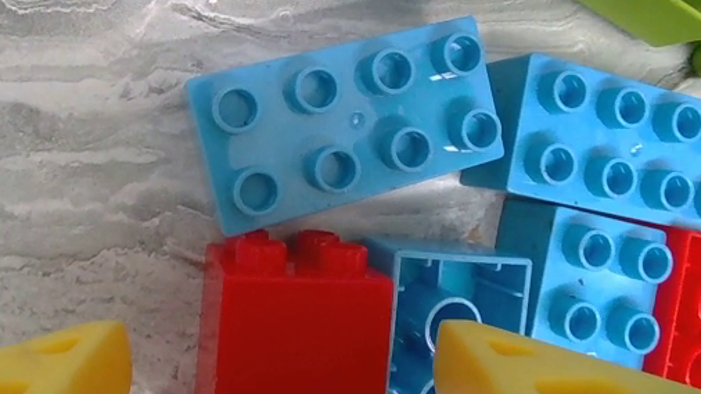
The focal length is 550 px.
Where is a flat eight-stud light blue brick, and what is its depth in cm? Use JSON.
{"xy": [348, 120], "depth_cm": 11.0}
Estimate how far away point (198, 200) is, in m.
0.122
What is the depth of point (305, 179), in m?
0.108
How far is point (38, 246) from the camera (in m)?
0.115
